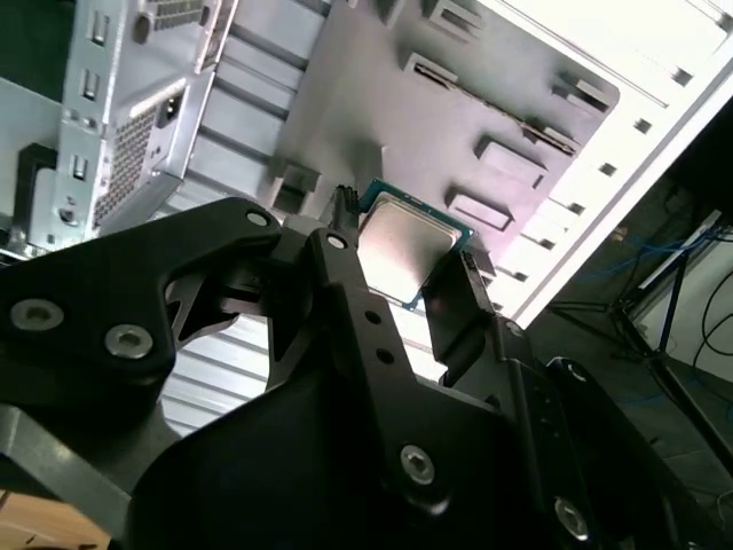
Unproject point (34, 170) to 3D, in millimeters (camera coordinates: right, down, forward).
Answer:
(-146, -45, 198)

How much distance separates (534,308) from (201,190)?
33.3cm

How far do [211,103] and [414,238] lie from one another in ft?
0.876

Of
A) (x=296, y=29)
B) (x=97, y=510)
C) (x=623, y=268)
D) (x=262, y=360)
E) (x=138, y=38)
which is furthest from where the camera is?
(x=623, y=268)

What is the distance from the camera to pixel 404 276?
15.3 cm

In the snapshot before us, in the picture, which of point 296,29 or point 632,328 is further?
point 632,328

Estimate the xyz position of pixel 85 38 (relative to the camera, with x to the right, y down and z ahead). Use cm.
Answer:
(-10.3, -8.6, 16.5)

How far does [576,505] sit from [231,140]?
1.153 ft

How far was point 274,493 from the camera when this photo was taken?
0.188ft

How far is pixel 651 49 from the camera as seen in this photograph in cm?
32.1

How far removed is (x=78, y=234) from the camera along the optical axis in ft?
0.694

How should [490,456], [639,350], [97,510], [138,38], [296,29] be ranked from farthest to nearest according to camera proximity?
[639,350]
[296,29]
[138,38]
[490,456]
[97,510]

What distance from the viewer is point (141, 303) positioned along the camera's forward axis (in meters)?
0.071

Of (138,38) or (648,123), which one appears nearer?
(138,38)

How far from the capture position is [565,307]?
1.434 m

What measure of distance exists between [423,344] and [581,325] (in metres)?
1.090

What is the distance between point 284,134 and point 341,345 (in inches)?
11.85

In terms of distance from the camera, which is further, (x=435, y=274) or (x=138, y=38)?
(x=138, y=38)

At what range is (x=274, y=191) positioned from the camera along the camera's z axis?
0.337m

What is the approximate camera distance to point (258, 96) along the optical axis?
1.118 feet

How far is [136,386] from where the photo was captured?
0.061 metres

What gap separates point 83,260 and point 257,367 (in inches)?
17.40

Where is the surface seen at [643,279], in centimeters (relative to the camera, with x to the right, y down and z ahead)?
(73.1, 1.7, 118.3)
